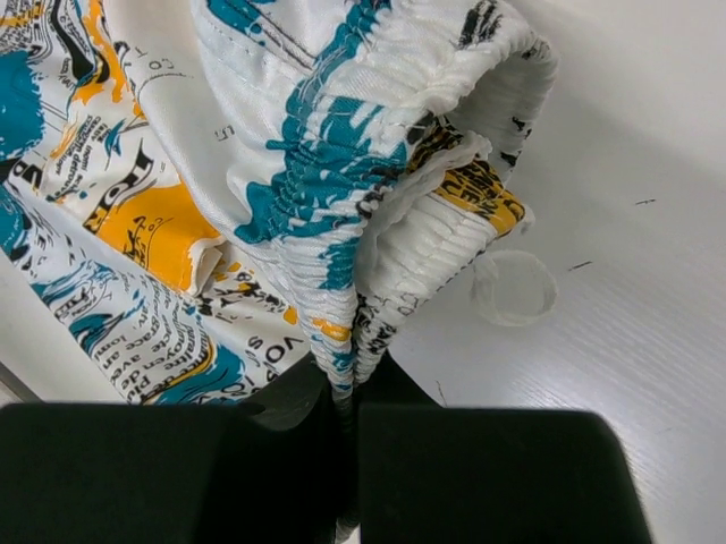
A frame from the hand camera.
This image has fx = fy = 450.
gathered elastic waistband visible? (Y/N)
Y.
